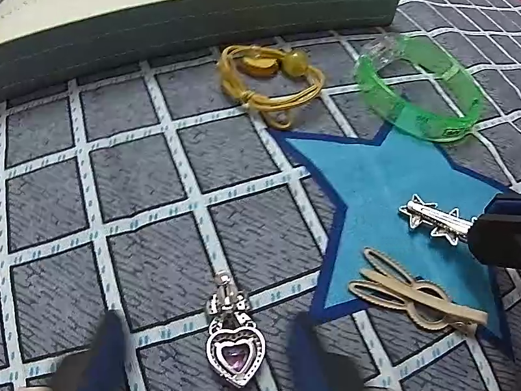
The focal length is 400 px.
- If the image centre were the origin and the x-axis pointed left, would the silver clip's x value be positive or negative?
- negative
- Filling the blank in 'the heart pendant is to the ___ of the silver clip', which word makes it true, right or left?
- left
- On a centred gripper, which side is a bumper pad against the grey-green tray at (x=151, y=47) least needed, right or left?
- right
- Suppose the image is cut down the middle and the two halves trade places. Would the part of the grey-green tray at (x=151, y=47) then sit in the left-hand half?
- no
